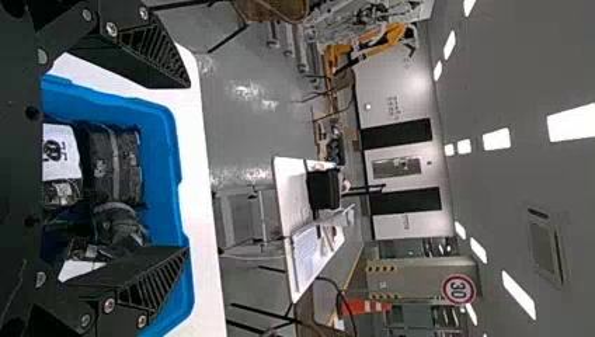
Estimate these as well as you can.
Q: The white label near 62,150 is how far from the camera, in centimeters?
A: Approximately 34.5 cm.
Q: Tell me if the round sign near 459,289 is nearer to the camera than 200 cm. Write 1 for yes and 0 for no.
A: 0
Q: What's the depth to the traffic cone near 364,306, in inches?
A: It's roughly 181.3 in from the lens.
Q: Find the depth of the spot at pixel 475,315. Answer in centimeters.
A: About 781.3 cm.
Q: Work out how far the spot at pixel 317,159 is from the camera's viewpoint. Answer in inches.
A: About 187.5 in from the camera.
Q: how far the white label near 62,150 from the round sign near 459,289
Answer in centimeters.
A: Approximately 511.5 cm.
